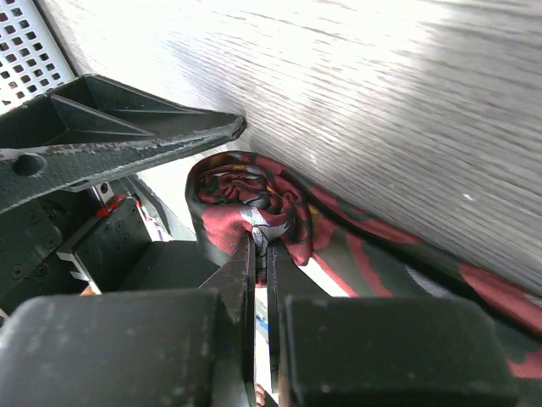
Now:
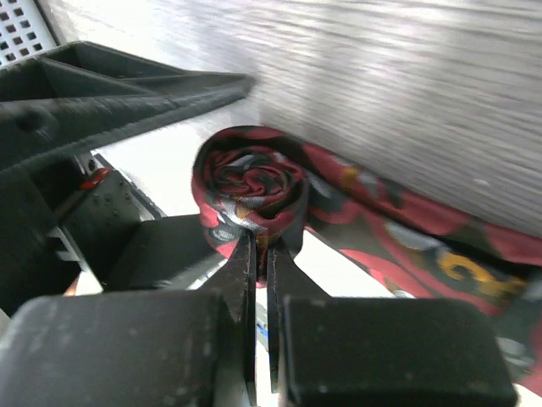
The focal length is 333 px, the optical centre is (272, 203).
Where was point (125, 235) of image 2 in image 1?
moved
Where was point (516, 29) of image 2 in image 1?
[501, 27]
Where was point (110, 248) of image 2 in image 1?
moved
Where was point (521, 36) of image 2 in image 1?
[507, 36]
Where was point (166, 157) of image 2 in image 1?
hidden
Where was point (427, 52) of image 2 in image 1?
[405, 51]
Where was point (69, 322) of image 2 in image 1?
on the gripper
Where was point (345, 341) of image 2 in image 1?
on the gripper
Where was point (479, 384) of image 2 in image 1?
on the gripper
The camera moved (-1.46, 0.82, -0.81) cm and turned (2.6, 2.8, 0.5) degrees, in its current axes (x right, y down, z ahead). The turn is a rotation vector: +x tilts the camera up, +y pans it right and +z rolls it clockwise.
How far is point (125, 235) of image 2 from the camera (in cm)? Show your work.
In image 1: it moved, so can't triangulate
Depth by eye ~ 18.7 cm
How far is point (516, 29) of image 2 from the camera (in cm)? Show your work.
In image 1: (501, 27)
Lens distortion: small
Corrected for the turn = (501, 27) rotated by (-2.6, -2.8, -0.5) degrees = (472, 49)
Shift in x = 472 - 516 = -44 px
Pixels from centre = 472 - 272 = 200 px
Depth = (focal length * move right - pixels from centre * move ahead) / shift = (333 * (-1.46) - 200 * (-0.81)) / (-44) = (-486.18 - (-162)) / (-44) = -324.18 / (-44) = 7.4 cm
